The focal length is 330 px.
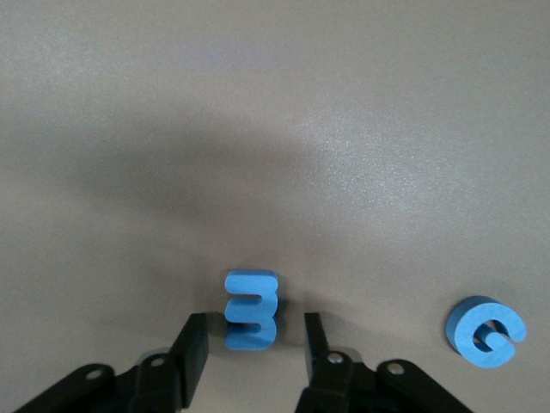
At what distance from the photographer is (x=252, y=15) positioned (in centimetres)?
14.3

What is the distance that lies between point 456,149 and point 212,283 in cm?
12.8

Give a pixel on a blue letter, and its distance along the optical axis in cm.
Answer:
[252,310], 15.2 cm

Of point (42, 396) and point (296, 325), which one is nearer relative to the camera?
point (42, 396)

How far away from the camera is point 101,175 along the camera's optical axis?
0.496 ft

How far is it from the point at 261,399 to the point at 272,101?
14.4 cm

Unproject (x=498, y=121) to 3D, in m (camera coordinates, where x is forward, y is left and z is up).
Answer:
(0.148, -0.099, 0.039)

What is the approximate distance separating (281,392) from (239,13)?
0.178m

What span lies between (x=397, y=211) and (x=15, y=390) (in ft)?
0.674

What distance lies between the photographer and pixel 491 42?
0.473 feet

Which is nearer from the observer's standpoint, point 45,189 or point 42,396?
point 42,396

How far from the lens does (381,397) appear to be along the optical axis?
0.334 feet

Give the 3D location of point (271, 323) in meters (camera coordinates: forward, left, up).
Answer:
(0.153, 0.002, -0.053)

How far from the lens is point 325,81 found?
146 millimetres

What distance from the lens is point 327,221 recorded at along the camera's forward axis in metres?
0.154

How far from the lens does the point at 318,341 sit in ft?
0.425

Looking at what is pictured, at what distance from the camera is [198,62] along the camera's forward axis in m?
0.145
